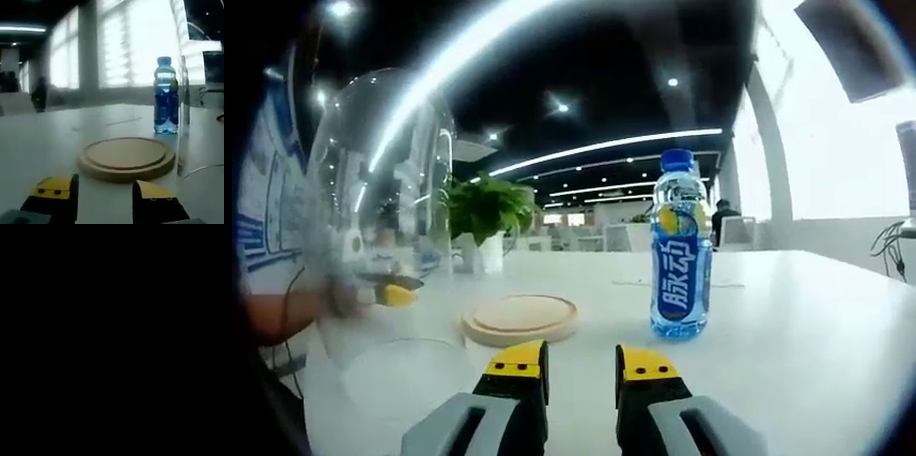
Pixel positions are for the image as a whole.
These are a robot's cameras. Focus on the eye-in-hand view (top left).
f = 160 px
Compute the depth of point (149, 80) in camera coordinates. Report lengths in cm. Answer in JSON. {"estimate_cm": 177.5}
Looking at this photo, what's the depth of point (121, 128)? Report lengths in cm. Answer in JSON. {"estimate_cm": 54.8}
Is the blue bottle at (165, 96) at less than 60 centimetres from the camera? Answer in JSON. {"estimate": true}
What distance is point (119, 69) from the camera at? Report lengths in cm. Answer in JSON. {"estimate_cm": 209.4}
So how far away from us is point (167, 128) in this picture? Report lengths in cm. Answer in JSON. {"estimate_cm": 43.2}
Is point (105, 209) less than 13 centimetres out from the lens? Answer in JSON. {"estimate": false}
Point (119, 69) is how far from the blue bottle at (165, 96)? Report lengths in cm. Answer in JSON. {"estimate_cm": 174.6}
